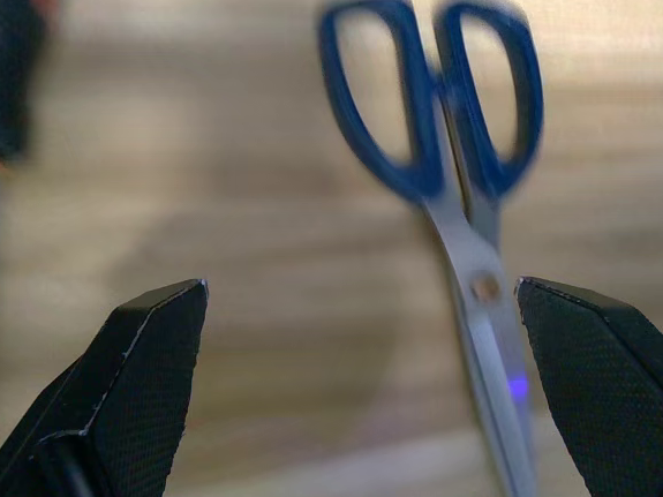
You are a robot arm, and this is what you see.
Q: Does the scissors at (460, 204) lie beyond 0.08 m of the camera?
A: yes
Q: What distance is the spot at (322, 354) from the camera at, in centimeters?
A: 13.5
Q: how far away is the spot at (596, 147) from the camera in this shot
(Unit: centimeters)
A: 18.1
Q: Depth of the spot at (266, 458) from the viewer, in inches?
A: 4.9
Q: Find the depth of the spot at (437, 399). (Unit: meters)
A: 0.141
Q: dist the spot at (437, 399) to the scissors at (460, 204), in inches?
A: 2.5
